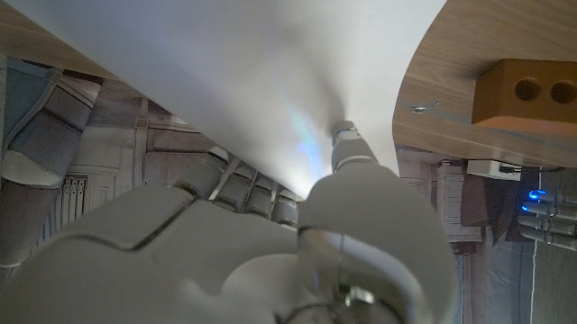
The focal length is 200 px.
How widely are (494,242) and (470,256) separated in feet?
0.404

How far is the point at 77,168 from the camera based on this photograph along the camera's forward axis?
45.9 centimetres

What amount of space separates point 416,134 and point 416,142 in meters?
0.093

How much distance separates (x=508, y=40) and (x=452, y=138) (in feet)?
1.238

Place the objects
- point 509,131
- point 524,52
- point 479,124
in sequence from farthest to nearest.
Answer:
point 509,131 > point 479,124 > point 524,52

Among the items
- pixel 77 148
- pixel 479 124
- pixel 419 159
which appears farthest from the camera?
pixel 419 159

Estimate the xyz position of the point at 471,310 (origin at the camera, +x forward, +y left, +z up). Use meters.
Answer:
(0.693, -0.626, -0.452)

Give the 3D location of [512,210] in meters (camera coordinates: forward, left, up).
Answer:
(0.750, -0.829, -0.143)

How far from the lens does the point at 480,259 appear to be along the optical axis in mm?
712

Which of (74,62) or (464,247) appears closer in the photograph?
(74,62)

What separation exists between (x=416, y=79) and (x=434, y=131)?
26.2 cm

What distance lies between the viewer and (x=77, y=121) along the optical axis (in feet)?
1.478

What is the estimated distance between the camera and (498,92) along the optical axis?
19.8cm

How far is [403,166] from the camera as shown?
66.2 cm

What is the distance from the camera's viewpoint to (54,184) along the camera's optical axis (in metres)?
0.433

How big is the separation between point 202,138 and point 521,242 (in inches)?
46.63

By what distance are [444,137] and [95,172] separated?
83.6 cm

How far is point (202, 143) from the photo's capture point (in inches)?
21.24

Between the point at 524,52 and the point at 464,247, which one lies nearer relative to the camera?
the point at 524,52

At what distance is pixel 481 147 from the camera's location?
1.719ft

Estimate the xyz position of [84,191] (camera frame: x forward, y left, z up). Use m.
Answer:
(0.459, 0.473, -0.048)

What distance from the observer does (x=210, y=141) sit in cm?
54.6

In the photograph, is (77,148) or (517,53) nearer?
(517,53)
